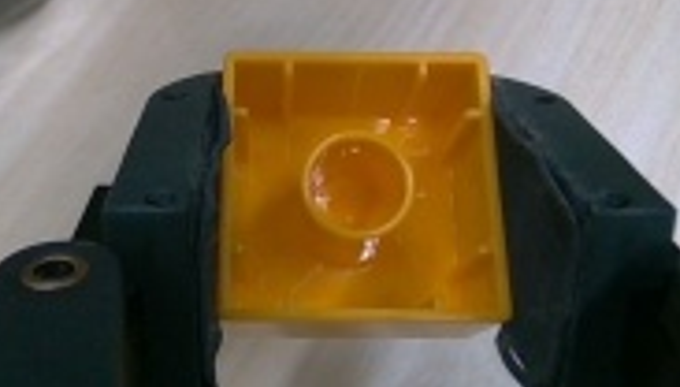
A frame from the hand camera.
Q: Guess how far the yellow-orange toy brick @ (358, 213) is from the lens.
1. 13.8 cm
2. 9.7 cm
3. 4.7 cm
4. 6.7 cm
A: 2.
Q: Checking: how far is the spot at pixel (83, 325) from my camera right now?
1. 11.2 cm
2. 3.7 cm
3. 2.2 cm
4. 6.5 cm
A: 4.
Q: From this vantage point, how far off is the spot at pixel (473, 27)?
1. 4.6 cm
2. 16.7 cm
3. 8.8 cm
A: 2.
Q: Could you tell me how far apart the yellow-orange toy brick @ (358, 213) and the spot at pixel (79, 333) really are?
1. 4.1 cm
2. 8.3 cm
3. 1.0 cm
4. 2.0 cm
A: 1.
